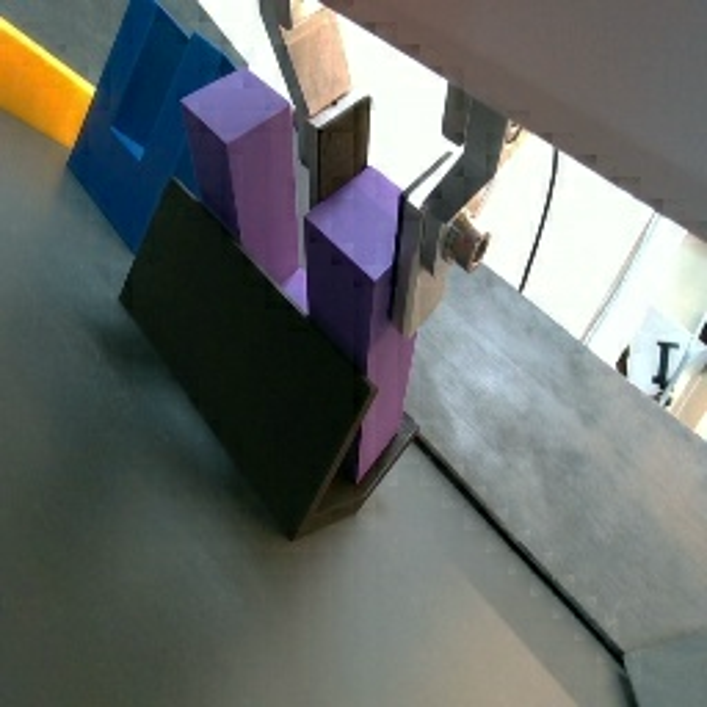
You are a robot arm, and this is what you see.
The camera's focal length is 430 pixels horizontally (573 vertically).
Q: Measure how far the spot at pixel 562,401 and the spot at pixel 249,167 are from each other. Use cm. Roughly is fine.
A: 34 cm
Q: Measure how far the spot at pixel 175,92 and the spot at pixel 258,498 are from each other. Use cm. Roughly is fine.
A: 19 cm
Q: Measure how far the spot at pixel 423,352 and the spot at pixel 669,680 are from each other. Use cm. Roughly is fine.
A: 25 cm
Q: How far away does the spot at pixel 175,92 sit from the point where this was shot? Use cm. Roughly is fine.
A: 25 cm
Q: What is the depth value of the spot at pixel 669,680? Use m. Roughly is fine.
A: 0.25 m
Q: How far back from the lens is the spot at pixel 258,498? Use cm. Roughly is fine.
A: 15 cm
